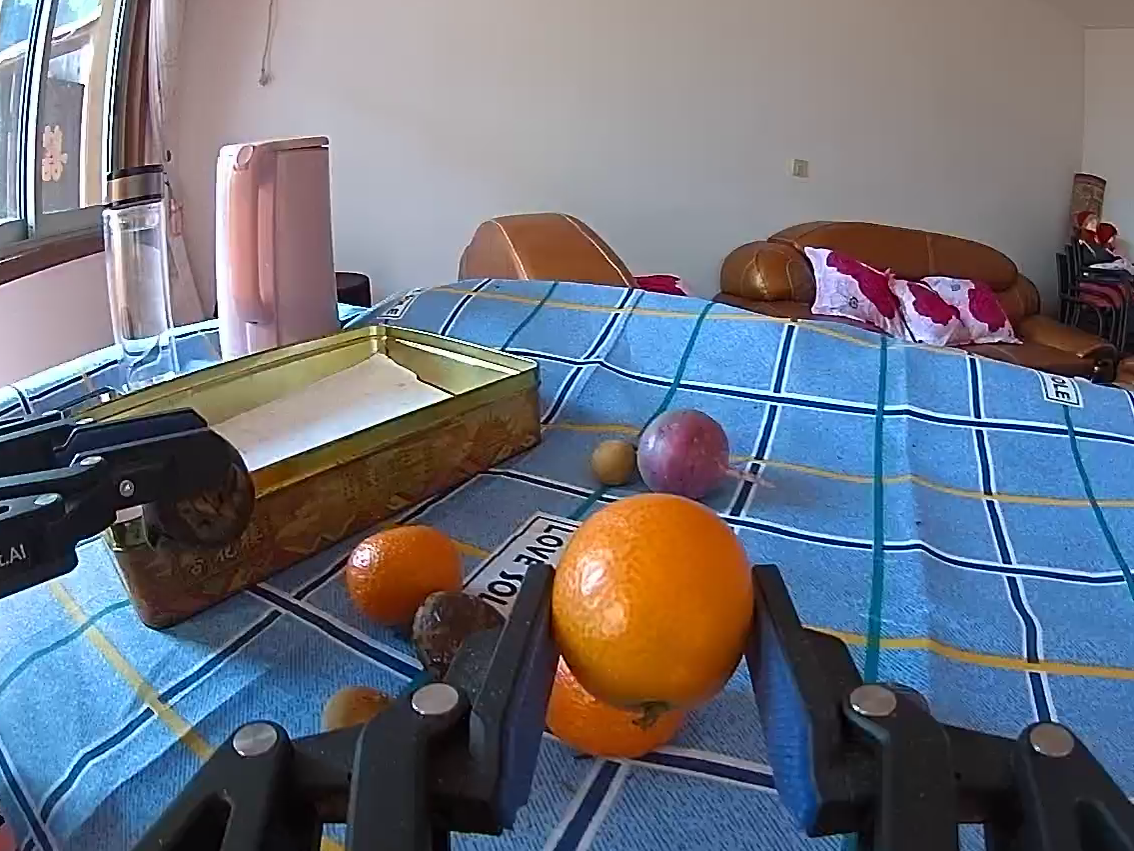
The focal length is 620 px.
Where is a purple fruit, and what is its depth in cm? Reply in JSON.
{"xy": [681, 454], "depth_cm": 31.9}
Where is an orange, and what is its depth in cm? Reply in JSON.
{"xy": [653, 576], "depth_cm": 9.4}
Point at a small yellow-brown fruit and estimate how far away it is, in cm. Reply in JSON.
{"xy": [615, 454], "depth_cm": 34.7}
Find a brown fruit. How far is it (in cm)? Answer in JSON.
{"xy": [449, 617], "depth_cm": 19.1}
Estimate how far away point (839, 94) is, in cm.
272.2
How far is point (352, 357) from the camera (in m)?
0.47
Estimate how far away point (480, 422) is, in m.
0.35
